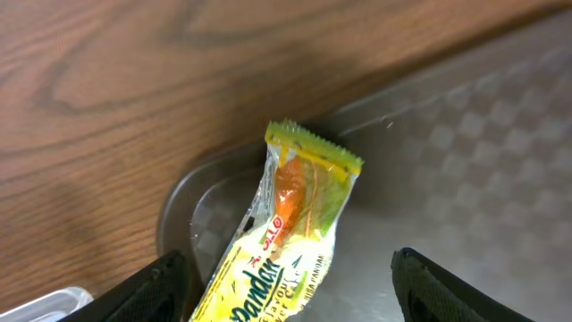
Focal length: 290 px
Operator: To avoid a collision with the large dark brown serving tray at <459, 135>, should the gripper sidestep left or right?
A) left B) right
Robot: A
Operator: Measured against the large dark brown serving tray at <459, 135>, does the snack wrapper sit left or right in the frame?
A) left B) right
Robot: A
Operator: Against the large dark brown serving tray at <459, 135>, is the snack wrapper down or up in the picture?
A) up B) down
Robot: B
